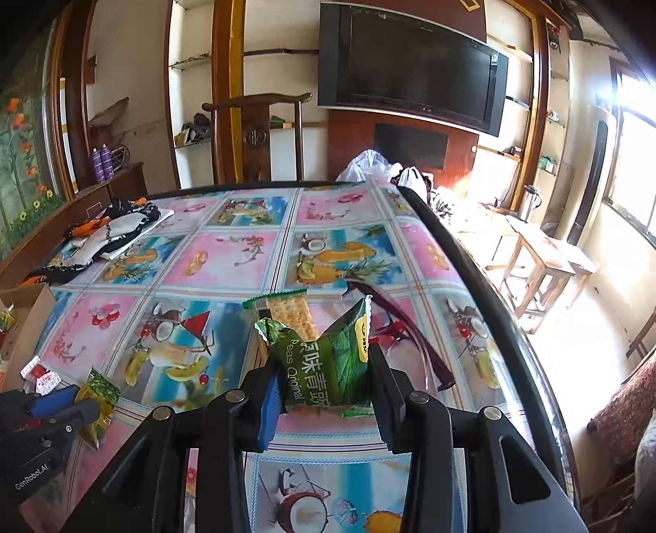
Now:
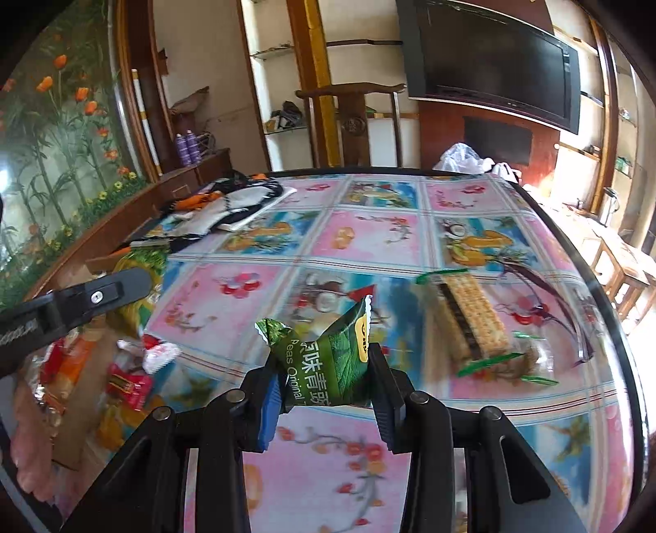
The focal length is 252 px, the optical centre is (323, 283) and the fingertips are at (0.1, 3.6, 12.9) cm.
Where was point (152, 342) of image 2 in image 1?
[41, 372]
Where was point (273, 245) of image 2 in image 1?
[137, 274]
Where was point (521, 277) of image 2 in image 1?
[366, 293]
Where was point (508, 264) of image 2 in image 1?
[349, 281]
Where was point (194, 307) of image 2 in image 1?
[73, 338]
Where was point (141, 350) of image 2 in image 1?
[34, 379]
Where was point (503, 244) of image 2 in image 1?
[363, 256]
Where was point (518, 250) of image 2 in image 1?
[379, 261]
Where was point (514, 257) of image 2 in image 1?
[370, 270]
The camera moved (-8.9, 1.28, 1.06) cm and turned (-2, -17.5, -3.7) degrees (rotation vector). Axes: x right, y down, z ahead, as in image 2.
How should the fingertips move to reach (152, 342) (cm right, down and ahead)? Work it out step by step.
In image 1: (41, 372)
Lens distortion: too large to triangulate
Depth by eye ≈ 19.0 cm
Right of the camera ≈ -15.9 cm
Down from the camera ≈ 5.5 cm
Offset = (right, down, depth) - fingertips = (-15.9, 5.5, 19.0) - (0.1, 3.6, 12.9) = (-16.0, 1.9, 6.1) cm
Between the fingers? no
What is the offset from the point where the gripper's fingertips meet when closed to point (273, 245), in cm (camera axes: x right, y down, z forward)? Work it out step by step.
In image 1: (137, 274)
Lens distortion: too large to triangulate
Depth by eye ≈ 32.0 cm
Right of the camera ≈ -6.5 cm
Down from the camera ≈ -4.9 cm
Offset = (right, down, depth) - fingertips = (-6.5, -4.9, 32.0) - (0.1, 3.6, 12.9) = (-6.6, -8.5, 19.1) cm
Between the fingers? no
